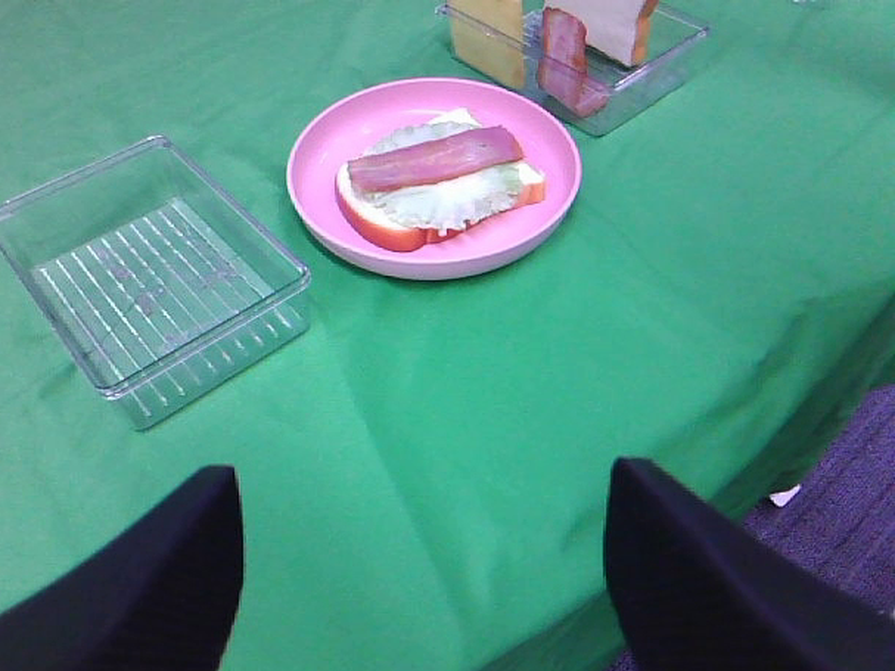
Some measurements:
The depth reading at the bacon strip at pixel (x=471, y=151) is 52.5 cm.
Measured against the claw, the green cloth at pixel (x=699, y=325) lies right.
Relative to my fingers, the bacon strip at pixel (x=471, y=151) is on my right.
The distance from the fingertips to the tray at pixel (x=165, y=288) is 41.1 cm.
